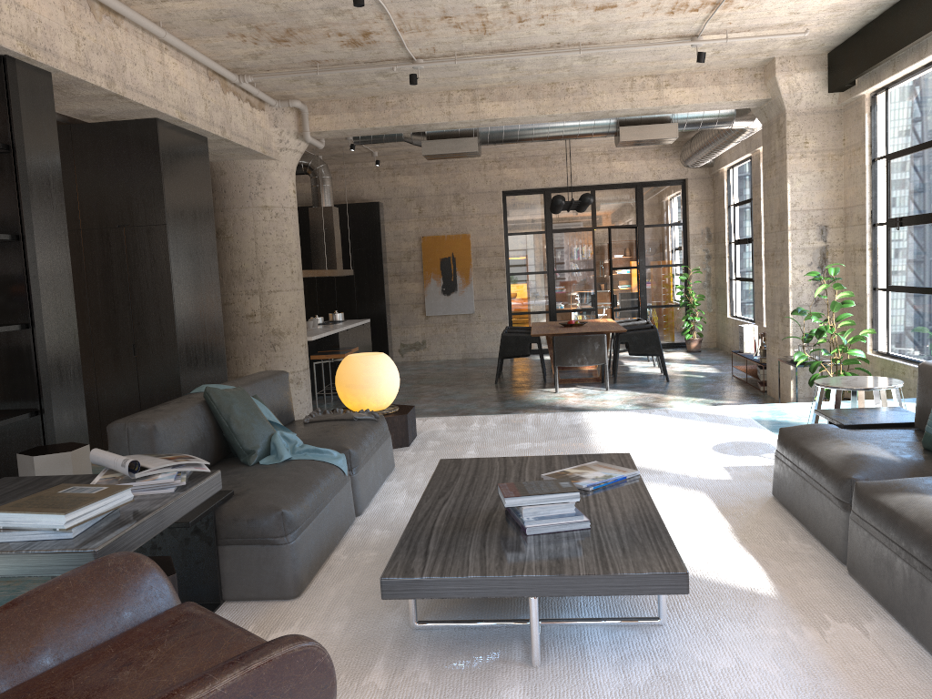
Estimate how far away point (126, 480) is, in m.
2.648
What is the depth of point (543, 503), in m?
2.803
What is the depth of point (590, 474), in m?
3.369
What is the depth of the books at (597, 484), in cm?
337.6
